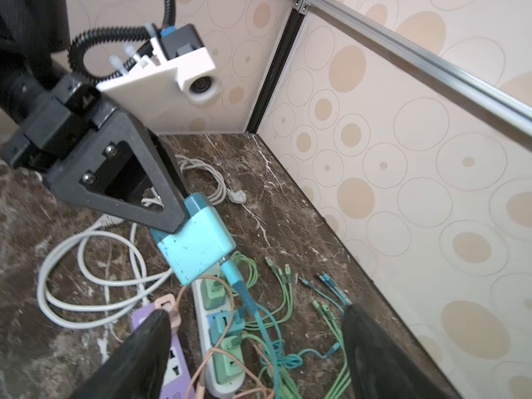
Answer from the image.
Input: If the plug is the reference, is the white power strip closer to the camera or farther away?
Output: farther
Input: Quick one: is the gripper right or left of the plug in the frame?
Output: right
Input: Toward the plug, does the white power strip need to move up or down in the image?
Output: up
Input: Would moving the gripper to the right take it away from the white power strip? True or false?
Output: true
